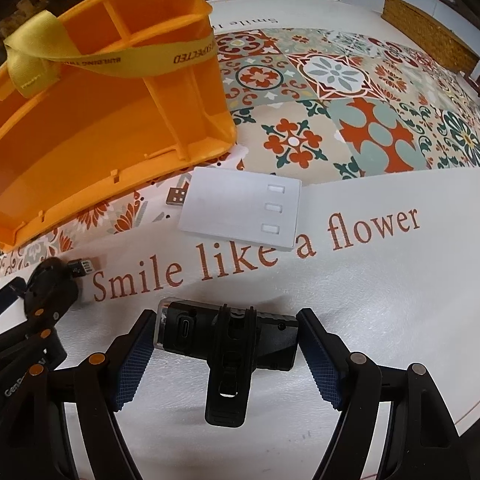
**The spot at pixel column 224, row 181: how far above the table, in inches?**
0.7

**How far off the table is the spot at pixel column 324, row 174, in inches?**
0.0

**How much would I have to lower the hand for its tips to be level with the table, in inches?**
0.7

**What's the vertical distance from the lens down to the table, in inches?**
5.9

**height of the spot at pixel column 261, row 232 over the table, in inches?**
0.6

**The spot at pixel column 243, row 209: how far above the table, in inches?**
0.6

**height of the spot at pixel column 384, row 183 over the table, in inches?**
0.0

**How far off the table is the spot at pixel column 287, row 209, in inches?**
0.6

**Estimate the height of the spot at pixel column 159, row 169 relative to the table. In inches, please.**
0.6

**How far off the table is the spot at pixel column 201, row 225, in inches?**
0.6

